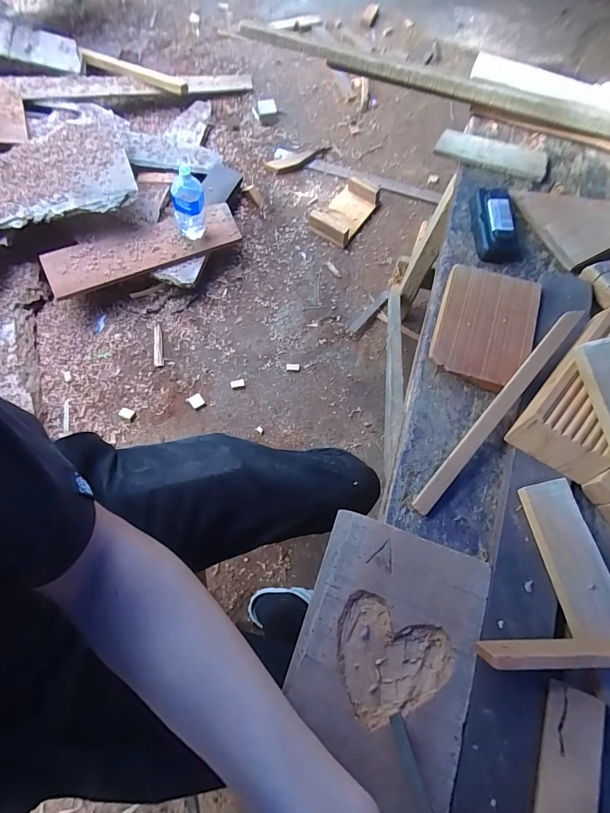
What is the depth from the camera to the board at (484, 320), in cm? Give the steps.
Edge pixels: (499, 273), (472, 383)
True span across the line of sight: about 13.3 cm
Span in the image = sqrt((499 - 472)^2 + (383 - 273)^2) = 113 px
Focal length: about 380 px
Distance from the camera = focal length * true span / span in the image = 380 * 13.3 / 113 = 44.7 cm
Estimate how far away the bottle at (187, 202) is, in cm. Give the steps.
Edge pixels: (182, 164), (193, 240)
True span across the line of sight: about 22.9 cm
Span in the image = sqrt((193 - 182)^2 + (240 - 164)^2) = 77 px
Distance from the camera = focal length * true span / span in the image = 380 * 22.9 / 77 = 113.0 cm
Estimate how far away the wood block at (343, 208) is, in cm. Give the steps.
Edge pixels: (367, 181), (322, 237)
True span across the line of sight: about 26.3 cm
Span in the image = sqrt((367 - 322)^2 + (237 - 181)^2) = 72 px
Distance from the camera = focal length * true span / span in the image = 380 * 26.3 / 72 = 138.8 cm
